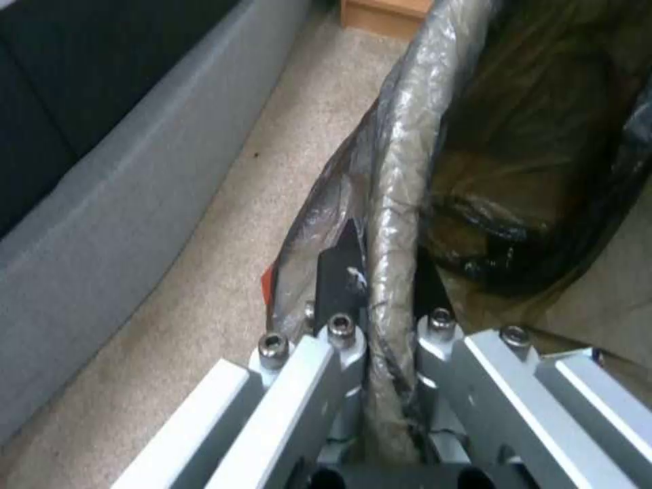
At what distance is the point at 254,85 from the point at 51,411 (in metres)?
0.512

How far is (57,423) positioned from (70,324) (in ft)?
0.366

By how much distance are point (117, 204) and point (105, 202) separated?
0.017m

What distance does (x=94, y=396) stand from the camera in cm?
45.5

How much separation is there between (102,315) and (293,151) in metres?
0.396

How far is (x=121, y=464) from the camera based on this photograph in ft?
1.374

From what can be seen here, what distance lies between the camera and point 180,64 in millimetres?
471

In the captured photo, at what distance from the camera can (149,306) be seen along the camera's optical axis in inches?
20.38

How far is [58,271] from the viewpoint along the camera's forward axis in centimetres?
37.2

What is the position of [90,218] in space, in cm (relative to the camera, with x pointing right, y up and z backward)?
(-27.4, 2.5, -38.3)

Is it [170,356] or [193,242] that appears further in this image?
[193,242]

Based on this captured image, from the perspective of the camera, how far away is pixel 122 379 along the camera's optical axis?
0.465 meters

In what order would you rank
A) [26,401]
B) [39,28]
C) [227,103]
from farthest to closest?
1. [227,103]
2. [26,401]
3. [39,28]

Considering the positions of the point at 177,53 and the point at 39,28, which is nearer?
the point at 39,28

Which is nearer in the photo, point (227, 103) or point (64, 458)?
point (64, 458)

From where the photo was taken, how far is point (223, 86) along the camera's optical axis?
54.2cm

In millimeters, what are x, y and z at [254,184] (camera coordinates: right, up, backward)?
(-137, 90, -637)

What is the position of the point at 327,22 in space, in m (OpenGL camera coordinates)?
(0.005, 0.466, -0.914)

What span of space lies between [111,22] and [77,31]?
0.041 meters

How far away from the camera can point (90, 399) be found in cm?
45.4

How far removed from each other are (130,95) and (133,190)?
0.089 metres

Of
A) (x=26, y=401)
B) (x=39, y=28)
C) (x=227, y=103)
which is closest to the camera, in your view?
(x=39, y=28)

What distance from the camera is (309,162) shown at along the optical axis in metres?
0.665
